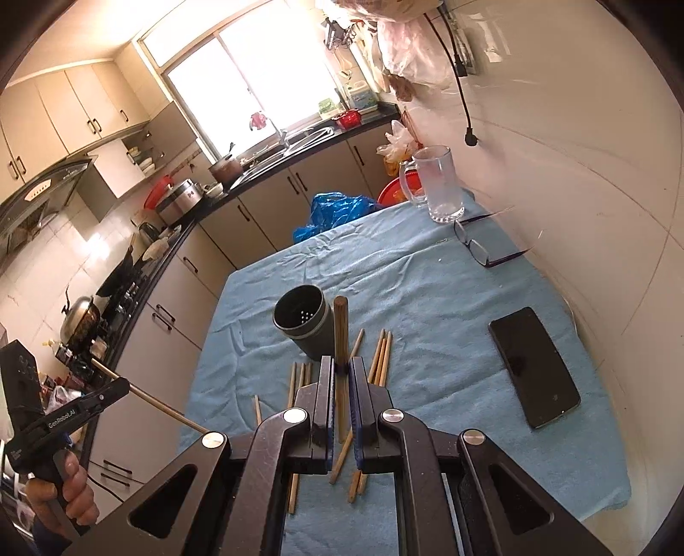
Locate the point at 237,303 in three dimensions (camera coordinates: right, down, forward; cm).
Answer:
(-25.2, 1.9, 63.4)

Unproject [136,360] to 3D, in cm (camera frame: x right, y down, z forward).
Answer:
(-84.7, 27.5, 84.5)

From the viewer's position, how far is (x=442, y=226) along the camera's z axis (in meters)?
0.493

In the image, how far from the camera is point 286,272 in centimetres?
62.8

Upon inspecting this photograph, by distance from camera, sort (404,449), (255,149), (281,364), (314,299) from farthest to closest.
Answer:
(255,149) > (281,364) > (314,299) > (404,449)

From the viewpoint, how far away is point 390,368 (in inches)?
13.77

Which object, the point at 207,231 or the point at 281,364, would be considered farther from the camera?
the point at 207,231

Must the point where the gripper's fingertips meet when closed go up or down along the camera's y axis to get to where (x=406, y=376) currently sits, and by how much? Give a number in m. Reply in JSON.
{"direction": "down", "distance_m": 0.071}

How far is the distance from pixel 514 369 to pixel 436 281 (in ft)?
0.658

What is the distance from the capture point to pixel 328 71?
54.13 inches

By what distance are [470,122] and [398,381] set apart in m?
0.669

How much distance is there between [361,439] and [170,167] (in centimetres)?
239.1

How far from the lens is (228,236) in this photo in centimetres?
163.8

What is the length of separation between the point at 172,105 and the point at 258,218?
4.172 feet

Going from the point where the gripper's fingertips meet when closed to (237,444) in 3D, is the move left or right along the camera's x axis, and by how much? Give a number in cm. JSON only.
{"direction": "left", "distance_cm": 3.2}

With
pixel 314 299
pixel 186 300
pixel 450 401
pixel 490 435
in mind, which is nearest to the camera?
pixel 490 435

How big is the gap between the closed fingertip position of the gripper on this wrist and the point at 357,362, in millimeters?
17

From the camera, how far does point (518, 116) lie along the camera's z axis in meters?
0.325

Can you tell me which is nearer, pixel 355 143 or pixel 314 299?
pixel 314 299

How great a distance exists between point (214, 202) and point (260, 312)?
4.196ft

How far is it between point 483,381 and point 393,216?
0.439m

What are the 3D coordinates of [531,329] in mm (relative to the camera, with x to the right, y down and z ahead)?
(259, 44, 278)

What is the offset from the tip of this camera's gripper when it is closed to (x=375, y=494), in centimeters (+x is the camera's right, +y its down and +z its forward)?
(4.3, 19.4, 10.9)

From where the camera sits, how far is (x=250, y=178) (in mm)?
1419

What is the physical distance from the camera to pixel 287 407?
373 millimetres

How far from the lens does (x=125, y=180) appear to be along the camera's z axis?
3.862 ft

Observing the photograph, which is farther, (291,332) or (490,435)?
(291,332)
